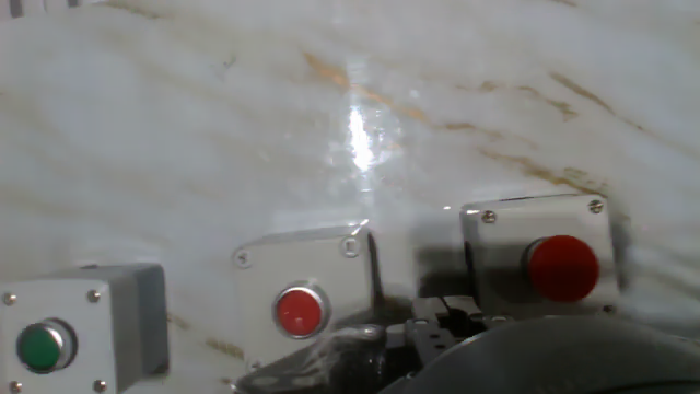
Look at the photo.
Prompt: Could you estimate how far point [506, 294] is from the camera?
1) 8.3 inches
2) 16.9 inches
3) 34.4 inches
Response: 1)

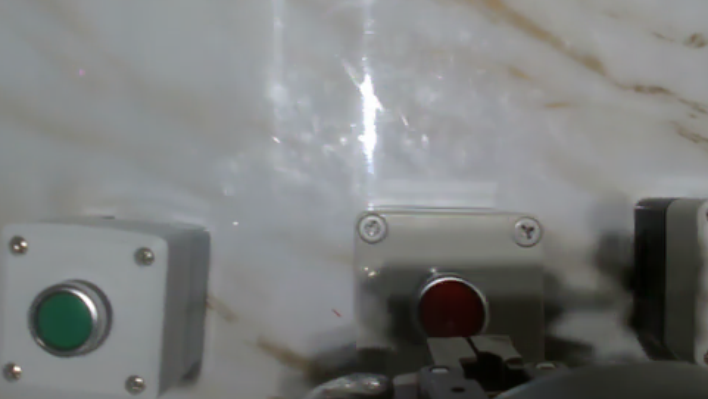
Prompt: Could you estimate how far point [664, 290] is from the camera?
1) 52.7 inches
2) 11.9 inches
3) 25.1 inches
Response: 2)

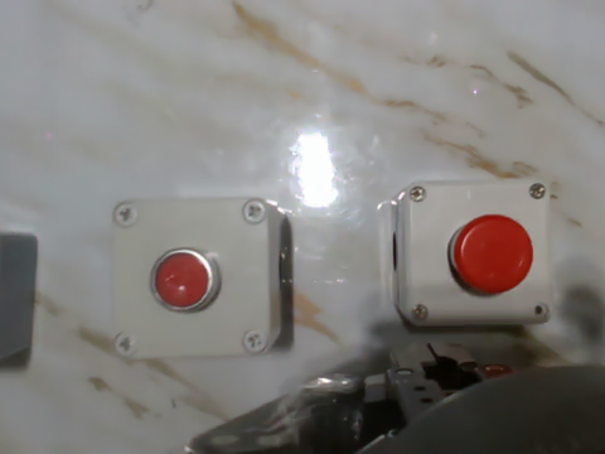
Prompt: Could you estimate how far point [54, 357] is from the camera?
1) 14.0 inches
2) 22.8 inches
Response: 1)

